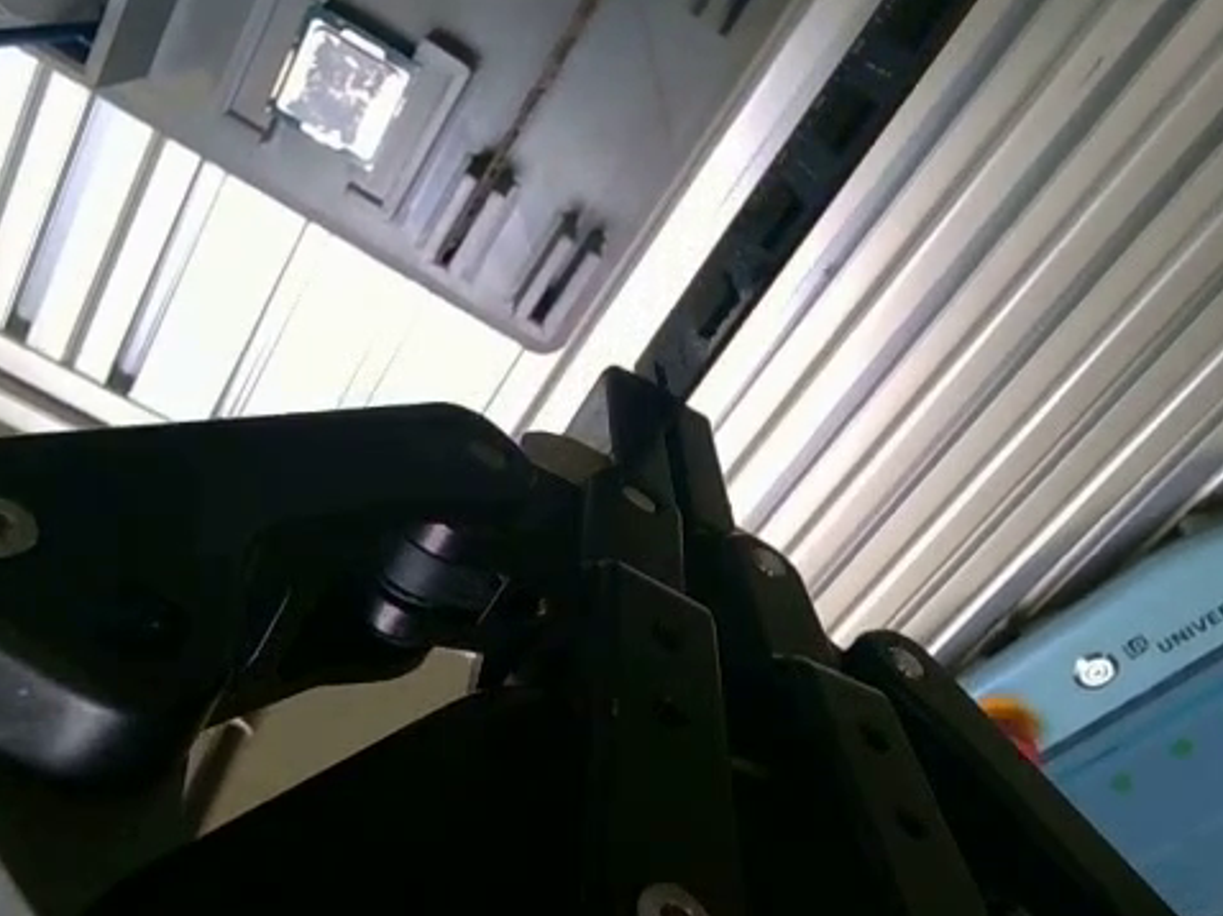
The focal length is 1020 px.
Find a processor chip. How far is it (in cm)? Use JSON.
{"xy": [344, 83], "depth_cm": 30.9}
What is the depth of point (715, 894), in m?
0.066
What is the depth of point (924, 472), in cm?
39.3
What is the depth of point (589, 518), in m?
0.108
